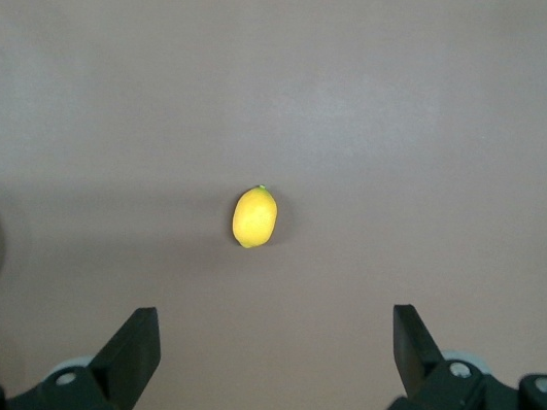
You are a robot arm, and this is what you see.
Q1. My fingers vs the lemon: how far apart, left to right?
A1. left: 0.051 metres

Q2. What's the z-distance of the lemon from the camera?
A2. around 0.555 metres

